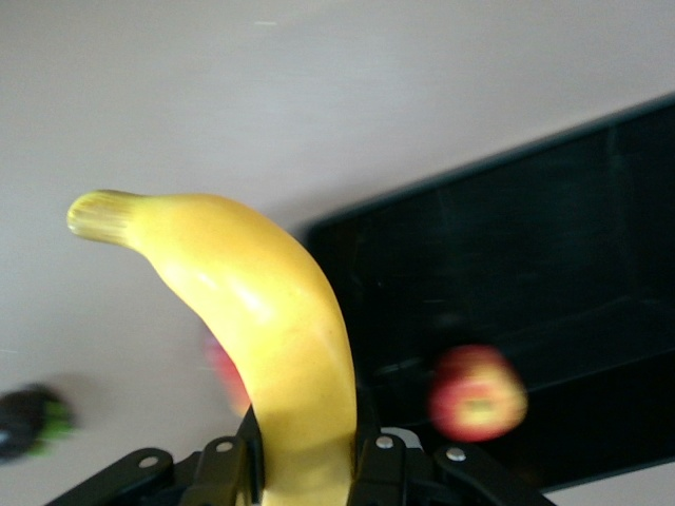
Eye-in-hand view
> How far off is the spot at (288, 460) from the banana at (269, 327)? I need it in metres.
~0.042 metres
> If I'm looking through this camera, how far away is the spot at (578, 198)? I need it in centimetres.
~33.2 centimetres
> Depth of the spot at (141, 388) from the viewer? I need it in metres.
~0.389 metres
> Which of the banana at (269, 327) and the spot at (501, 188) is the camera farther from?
the spot at (501, 188)
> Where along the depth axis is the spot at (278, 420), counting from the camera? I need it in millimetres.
~124 millimetres
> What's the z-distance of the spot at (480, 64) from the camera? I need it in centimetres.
~30.9 centimetres
